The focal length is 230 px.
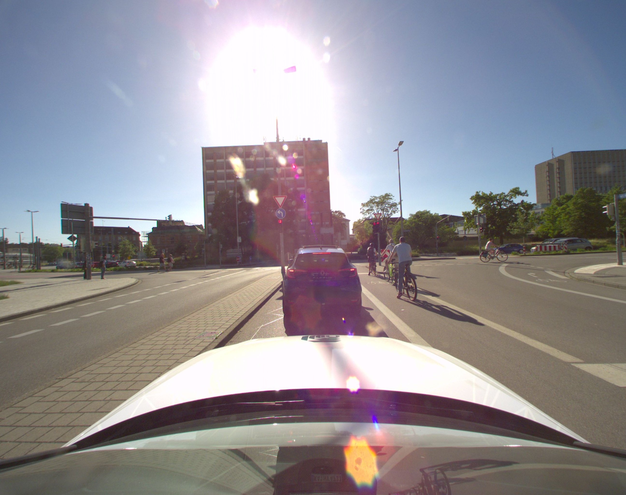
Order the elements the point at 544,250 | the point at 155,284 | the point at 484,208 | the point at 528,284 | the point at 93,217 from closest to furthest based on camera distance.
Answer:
the point at 528,284
the point at 155,284
the point at 93,217
the point at 544,250
the point at 484,208

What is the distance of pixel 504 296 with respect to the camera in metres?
6.93

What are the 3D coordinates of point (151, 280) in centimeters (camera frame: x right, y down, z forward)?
(-1089, 225, 1540)

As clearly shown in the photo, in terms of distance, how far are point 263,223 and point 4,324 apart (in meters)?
46.7

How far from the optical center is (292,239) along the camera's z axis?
181 ft

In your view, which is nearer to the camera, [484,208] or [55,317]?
[55,317]

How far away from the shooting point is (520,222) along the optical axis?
4057 cm

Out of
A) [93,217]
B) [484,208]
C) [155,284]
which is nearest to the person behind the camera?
[155,284]

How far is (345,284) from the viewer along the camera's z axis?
196 inches

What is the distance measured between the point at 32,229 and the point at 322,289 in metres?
87.9

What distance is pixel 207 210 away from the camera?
79.6 m

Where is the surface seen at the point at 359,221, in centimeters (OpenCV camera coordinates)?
(1398, -816, 7873)

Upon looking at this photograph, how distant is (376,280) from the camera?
10360 mm

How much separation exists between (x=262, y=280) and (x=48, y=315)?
645cm

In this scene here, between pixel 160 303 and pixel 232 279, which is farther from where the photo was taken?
pixel 232 279

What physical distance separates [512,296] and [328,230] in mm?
51744

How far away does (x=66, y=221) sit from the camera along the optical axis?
1836cm

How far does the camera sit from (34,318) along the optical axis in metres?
6.44

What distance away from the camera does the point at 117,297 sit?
9.02 m

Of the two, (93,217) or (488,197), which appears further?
(488,197)

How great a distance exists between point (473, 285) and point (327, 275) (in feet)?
22.2

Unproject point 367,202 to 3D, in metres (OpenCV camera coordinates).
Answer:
(14.44, -12.34, 67.00)

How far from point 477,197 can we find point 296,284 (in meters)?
52.7
